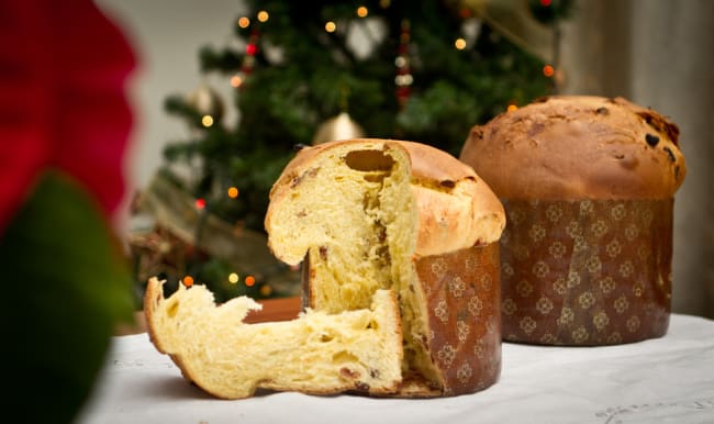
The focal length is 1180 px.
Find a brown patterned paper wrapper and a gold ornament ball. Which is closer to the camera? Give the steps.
Brown patterned paper wrapper: pixel (587, 271), depth ~ 116.9 cm
Gold ornament ball: pixel (337, 130), depth ~ 150.4 cm
Compare the depths: 116.9 < 150.4
Answer: brown patterned paper wrapper
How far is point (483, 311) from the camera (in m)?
1.015
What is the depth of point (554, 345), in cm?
117.5
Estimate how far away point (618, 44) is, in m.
1.872
